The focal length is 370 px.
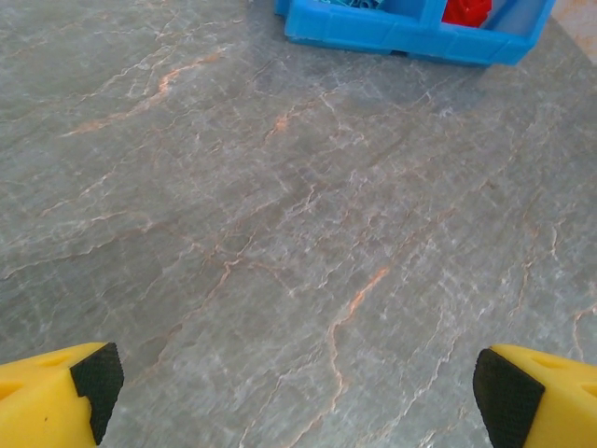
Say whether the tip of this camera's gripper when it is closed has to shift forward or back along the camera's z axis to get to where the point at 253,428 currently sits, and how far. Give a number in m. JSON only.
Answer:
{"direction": "forward", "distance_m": 0.146}

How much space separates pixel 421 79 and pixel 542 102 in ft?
0.62

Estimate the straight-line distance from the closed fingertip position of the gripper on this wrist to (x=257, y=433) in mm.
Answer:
179

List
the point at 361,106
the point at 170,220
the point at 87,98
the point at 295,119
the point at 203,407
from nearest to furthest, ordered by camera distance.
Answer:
the point at 203,407 < the point at 170,220 < the point at 87,98 < the point at 295,119 < the point at 361,106

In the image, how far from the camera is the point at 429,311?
0.31 m

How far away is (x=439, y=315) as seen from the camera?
0.31 meters

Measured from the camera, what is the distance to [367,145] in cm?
37.2

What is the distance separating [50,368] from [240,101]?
0.31 m

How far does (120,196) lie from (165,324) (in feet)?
0.34

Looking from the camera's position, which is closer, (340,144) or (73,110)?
(73,110)

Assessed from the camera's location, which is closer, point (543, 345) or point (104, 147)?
point (104, 147)

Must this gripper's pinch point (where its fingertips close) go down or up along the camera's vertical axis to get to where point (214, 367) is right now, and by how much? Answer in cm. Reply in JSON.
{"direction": "down", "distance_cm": 6.2}

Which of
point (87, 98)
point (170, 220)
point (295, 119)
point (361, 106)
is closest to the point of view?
point (170, 220)

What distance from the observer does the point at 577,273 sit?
14.81 inches

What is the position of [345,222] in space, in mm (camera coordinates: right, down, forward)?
(46, -2, 326)

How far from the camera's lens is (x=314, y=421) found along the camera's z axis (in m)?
0.25

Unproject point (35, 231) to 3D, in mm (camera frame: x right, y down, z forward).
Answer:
(-181, 5, 254)

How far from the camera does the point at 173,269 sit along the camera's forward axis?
26.9 cm

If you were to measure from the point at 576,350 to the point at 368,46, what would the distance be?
367mm

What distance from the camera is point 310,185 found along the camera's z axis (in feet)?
1.09

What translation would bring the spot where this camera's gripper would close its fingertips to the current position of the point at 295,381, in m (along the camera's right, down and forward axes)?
(0.000, 0.076, 0.165)

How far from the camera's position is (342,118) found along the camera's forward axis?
1.241 feet

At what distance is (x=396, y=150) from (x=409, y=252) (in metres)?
0.11

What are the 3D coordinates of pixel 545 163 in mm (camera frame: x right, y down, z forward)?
(302, -73, 437)

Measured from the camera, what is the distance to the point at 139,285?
25.8 cm

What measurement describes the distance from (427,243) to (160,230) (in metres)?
0.23

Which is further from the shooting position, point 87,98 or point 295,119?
point 295,119
